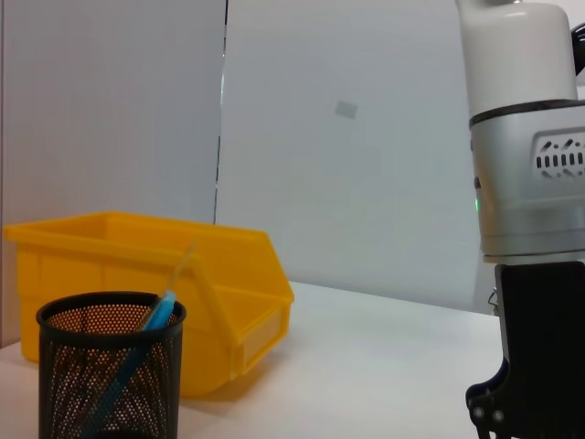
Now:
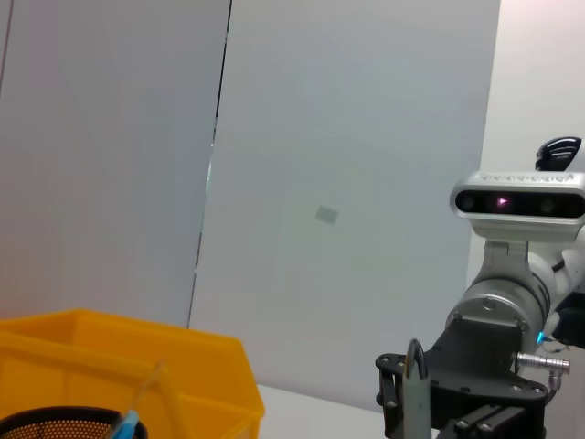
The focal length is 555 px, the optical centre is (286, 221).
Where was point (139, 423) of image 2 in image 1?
[177, 302]
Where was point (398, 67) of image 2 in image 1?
out of view
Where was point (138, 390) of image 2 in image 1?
[172, 278]
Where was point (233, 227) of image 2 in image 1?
[251, 128]
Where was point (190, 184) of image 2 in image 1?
[205, 85]
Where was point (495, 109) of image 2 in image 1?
out of view
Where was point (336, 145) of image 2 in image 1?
[354, 34]
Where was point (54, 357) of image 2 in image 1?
[89, 251]
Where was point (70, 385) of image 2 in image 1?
[108, 277]
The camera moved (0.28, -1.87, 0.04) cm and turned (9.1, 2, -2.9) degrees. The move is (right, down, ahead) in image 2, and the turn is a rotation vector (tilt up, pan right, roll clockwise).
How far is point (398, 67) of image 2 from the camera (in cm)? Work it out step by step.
Same point in image 1: out of view, so can't triangulate
Depth ≈ 81.0 cm
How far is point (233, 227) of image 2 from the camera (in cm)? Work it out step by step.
Same point in image 1: (251, 128)
Lens distortion: small
Without the rotation = (251, 128) rotated by (-9.1, -2, 2.9) degrees = (235, 215)
Shift in y = 215 − 227 = -12 px
Pixels from centre = 215 − 221 = -6 px
Depth = (focal length × move down − pixels from centre × move ahead) ÷ shift = (555 × (-1.87) − (-6) × 0.04) ÷ (-12) = (-1037.85 − (-0.24)) ÷ (-12) = -1037.61 ÷ (-12) = 86.5 cm
